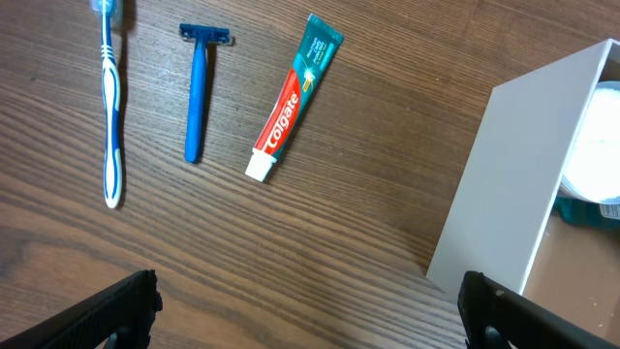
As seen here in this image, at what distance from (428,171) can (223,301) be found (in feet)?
0.70

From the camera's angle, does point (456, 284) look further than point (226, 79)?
No

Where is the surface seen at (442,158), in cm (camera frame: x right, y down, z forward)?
(11.8, -1.5, 28.0)

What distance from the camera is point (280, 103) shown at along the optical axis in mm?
254

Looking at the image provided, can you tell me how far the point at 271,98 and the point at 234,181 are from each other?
78 mm

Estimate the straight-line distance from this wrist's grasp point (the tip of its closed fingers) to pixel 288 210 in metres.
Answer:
0.18

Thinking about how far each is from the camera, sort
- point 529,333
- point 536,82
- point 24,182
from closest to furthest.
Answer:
point 529,333 → point 536,82 → point 24,182

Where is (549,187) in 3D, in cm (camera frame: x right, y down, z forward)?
(13.8, 0.7, 18.0)

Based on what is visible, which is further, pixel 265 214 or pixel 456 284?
pixel 265 214

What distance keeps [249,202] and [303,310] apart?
106mm

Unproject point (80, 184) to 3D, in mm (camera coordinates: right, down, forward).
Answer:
(-192, 8, 261)

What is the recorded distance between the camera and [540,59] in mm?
286

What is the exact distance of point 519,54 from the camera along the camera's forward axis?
28.5 centimetres

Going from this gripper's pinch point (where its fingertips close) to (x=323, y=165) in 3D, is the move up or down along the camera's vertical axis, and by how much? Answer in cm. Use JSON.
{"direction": "up", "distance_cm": 4.2}

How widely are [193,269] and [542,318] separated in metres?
0.26

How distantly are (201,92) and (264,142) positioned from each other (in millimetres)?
67

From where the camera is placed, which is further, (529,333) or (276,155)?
(276,155)

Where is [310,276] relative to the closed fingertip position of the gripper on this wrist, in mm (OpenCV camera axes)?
(1, 54, 178)

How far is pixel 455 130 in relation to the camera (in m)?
0.28

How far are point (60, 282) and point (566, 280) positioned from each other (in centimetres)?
44.7

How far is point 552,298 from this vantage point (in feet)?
0.94

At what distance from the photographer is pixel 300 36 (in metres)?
0.27

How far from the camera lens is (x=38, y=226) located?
0.26 meters

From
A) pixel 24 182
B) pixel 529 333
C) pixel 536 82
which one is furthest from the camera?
pixel 24 182

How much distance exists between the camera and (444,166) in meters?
0.28

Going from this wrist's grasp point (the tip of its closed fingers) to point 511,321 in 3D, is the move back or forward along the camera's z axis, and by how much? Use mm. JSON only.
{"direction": "back", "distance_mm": 24}

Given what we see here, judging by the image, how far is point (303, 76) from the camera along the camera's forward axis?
0.836 ft
